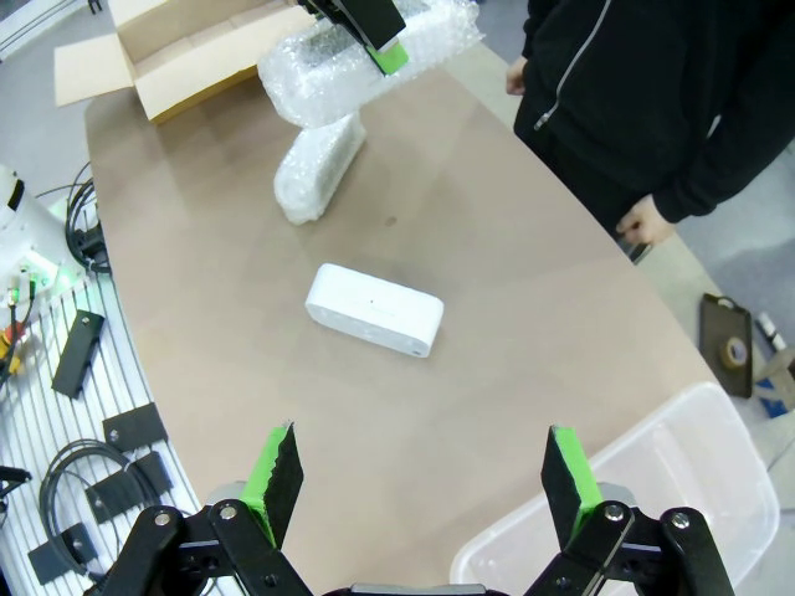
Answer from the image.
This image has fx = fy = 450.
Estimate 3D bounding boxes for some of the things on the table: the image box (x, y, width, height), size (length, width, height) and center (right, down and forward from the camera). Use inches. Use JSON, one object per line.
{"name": "white rectangular device", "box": [306, 263, 137, 95], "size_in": [5.1, 2.0, 2.8], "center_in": [-0.9, 0.8, 18.4]}

